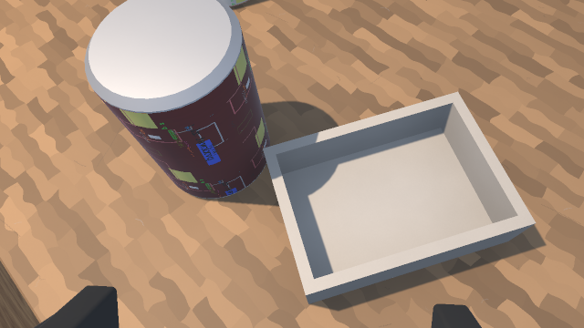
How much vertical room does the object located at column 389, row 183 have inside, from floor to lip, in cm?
2.9 centimetres.

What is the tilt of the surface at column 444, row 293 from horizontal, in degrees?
0°.

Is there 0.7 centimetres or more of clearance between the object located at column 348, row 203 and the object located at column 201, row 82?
No.

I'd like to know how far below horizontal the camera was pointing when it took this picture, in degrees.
64°.

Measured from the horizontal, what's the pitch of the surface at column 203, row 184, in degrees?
90°.

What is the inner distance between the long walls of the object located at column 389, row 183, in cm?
7.5 centimetres.

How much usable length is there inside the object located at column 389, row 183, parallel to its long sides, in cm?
11.1 centimetres.

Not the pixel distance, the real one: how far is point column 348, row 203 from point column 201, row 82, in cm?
12.4 centimetres.

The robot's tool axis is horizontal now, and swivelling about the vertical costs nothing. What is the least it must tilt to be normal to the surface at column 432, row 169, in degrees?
90°.

